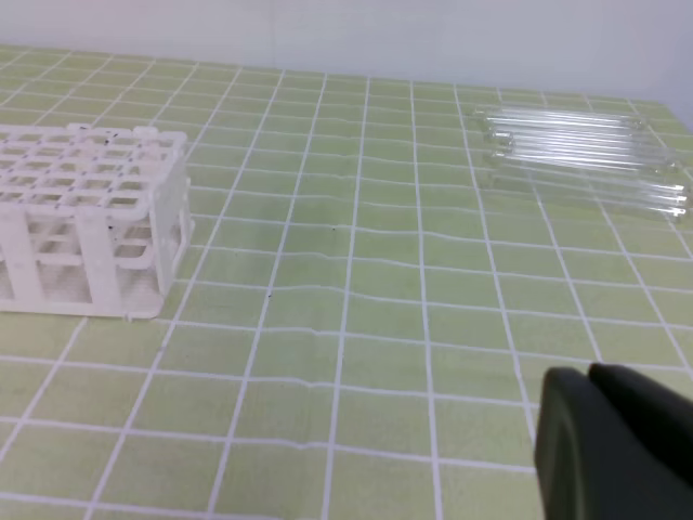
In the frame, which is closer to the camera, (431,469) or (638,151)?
(431,469)

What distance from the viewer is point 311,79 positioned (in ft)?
2.329

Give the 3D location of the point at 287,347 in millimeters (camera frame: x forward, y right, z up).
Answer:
(348, -25, -36)

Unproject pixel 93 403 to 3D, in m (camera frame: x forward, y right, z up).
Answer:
(0.305, -0.111, -0.058)

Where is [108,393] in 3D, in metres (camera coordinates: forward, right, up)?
(0.311, -0.106, -0.054)

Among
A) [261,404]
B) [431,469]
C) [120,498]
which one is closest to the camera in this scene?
[120,498]

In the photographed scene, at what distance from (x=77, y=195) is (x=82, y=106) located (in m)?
0.305

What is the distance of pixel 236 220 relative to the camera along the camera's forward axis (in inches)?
17.85

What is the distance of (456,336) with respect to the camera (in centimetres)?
36.6

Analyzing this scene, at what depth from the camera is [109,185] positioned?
344 millimetres

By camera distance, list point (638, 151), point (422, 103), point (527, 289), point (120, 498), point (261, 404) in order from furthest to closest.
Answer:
point (422, 103)
point (638, 151)
point (527, 289)
point (261, 404)
point (120, 498)

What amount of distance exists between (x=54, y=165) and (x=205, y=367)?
0.465 ft

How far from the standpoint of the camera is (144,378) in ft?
1.054

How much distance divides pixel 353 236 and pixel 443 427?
0.174 meters

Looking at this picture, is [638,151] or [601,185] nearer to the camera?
[601,185]

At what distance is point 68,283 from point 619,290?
1.078 feet

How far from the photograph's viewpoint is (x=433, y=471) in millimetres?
288

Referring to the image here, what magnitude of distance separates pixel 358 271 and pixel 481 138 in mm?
261

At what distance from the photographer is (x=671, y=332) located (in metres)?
0.384

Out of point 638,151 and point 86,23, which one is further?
point 86,23

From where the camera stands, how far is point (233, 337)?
0.351 metres

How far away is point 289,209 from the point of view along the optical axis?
0.472 meters

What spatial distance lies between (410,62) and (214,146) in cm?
28.4
